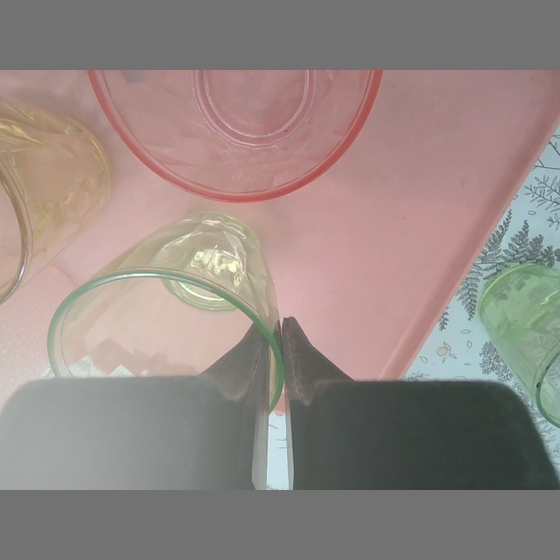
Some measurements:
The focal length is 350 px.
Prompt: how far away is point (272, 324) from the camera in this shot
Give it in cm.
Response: 12

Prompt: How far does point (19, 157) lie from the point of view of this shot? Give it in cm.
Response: 12

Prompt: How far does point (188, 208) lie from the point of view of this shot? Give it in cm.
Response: 20

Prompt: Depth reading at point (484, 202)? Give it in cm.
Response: 20

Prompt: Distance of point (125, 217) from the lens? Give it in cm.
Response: 21

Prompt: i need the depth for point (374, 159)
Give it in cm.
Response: 19

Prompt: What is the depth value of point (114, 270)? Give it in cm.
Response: 12

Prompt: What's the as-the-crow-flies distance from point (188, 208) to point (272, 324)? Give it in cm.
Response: 11

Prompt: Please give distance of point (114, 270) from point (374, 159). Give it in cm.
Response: 15

